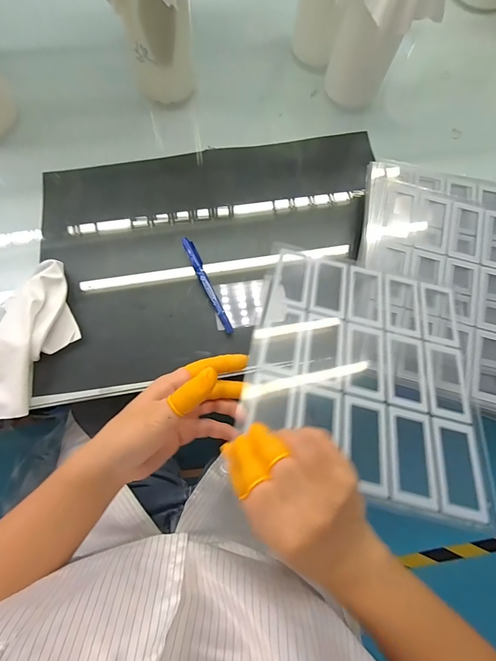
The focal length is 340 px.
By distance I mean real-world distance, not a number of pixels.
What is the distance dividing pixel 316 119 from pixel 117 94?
0.365 metres

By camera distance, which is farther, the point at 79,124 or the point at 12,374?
the point at 79,124

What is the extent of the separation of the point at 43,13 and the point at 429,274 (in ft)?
2.099

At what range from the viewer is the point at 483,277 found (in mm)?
420

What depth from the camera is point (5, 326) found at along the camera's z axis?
390mm

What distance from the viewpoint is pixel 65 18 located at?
1.583 ft

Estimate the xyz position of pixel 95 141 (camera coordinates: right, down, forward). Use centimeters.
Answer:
(-29.3, -36.3, 62.9)

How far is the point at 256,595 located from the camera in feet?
0.808

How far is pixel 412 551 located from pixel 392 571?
1136mm

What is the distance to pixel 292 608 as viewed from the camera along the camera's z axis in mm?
241

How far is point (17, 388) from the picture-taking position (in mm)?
382

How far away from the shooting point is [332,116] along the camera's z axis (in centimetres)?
55.2

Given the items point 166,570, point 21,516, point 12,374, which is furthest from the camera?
point 12,374

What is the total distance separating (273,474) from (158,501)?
0.835ft

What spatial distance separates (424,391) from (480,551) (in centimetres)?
119.6

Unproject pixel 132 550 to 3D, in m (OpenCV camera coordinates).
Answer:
(-0.090, 0.172, 0.266)

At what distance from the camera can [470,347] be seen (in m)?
0.396

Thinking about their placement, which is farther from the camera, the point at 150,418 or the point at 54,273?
the point at 54,273

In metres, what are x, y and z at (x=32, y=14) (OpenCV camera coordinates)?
(-0.298, -0.438, 0.450)

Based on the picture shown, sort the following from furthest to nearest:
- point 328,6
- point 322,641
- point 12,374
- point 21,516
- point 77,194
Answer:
1. point 77,194
2. point 328,6
3. point 12,374
4. point 21,516
5. point 322,641

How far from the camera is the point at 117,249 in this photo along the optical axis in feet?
3.949

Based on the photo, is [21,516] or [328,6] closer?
[21,516]

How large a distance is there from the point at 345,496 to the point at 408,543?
120.8 cm
